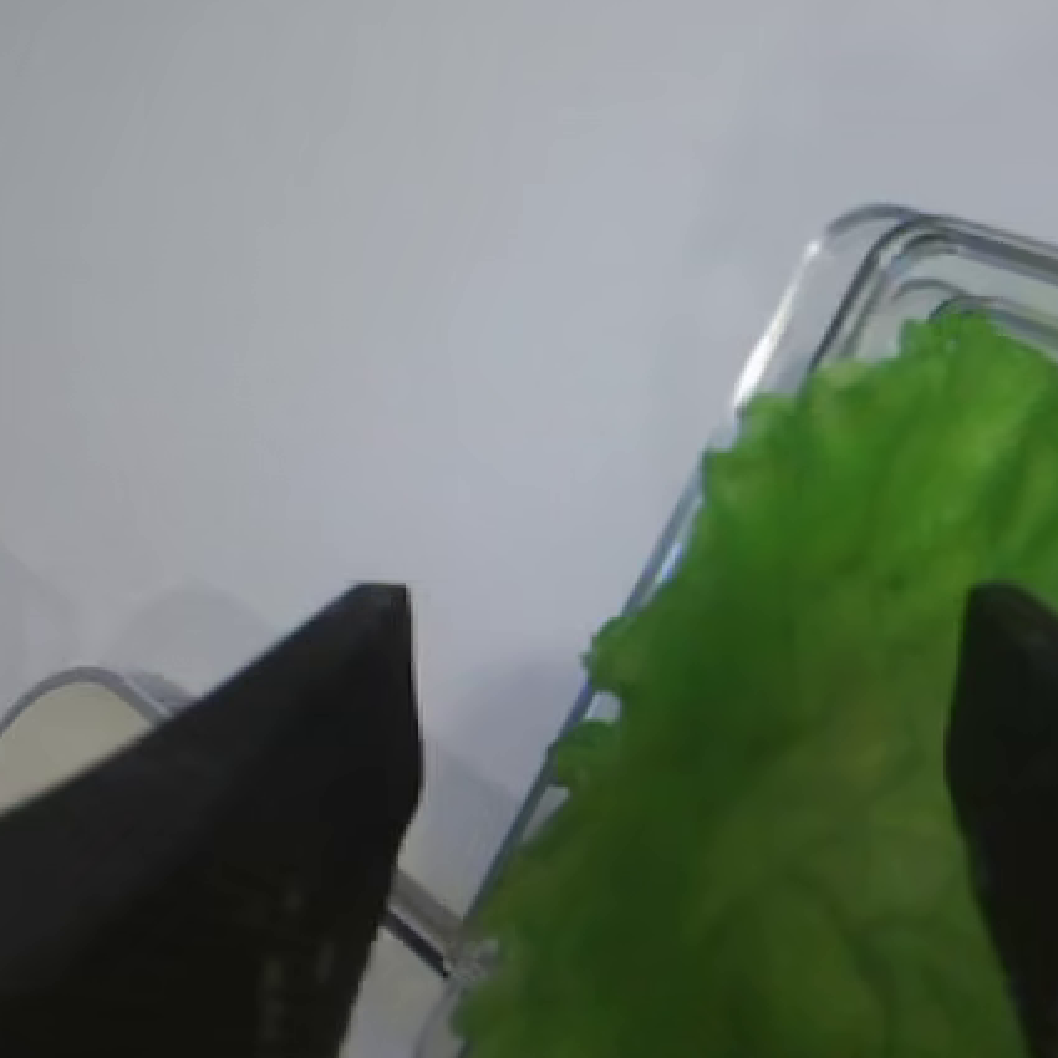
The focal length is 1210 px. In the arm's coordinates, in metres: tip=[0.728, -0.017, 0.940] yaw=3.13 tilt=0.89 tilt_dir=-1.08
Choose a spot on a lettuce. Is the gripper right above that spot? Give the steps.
Lettuce: pixel (745, 884)
Going straight down, the gripper lands at: (725, 686)
Error right in the image ≈ -0.007 m
Error up in the image ≈ -0.019 m
Image right, in the arm's axes = (cos(yaw), sin(yaw)) = (cos(3.13), sin(3.13)) = (-1.000, 0.012)
Image up, in the arm's axes = (-sin(yaw), cos(yaw)) = (-0.012, -1.000)
Move = error right * image right + error up * image up = -0.007 * (-1.000, 0.012) + (-0.019) * (-0.012, -1.000) = (0.007, 0.019) m
Goal = tip + move = (0.728, -0.017) + (0.007, 0.019) = (0.735, 0.002) m
Length of the move = sqrt(0.007^2 + 0.019^2) = 0.02025 m
Lined up (within 0.02 m)? 0.02025 >= 0.02, so no
